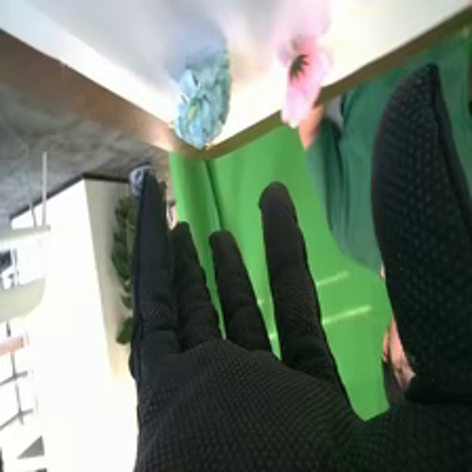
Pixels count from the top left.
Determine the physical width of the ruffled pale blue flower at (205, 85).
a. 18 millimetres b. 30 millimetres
b
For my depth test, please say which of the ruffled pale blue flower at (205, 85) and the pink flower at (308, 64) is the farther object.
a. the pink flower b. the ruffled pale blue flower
a
